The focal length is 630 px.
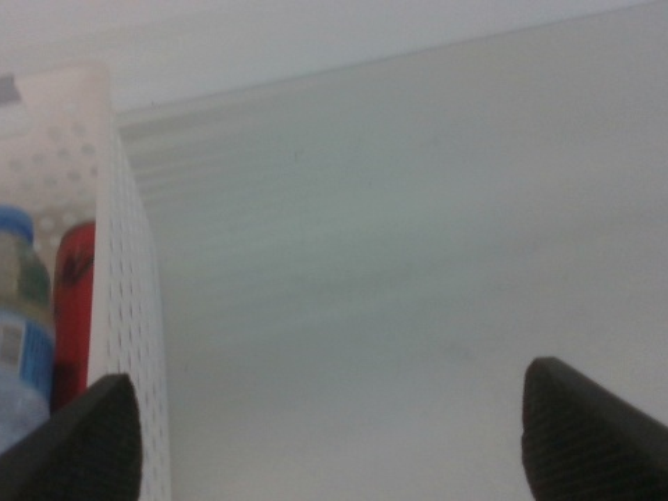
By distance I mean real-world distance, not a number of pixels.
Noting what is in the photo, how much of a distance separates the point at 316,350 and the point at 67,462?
0.304 meters

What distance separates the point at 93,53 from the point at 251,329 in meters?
0.313

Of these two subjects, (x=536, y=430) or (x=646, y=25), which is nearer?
(x=536, y=430)

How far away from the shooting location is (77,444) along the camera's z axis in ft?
0.300

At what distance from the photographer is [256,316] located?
413 mm

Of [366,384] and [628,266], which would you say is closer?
[366,384]

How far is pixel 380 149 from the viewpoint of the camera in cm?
52.8

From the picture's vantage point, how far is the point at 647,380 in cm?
35.3

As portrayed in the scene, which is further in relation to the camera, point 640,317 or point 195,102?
point 195,102

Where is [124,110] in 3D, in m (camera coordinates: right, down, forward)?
(-0.201, -0.134, 0.601)

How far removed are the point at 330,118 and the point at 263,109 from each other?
0.068m

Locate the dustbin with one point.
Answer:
(134, 291)

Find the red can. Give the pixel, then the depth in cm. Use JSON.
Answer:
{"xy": [77, 306], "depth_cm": 34.9}

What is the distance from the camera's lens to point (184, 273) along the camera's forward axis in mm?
448

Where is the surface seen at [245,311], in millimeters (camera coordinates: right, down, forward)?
(-59, 40, 418)

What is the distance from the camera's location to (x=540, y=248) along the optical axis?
0.430 metres

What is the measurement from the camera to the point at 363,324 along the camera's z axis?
39.9cm

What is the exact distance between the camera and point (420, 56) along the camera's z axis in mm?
627

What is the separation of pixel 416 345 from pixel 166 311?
16.9 cm
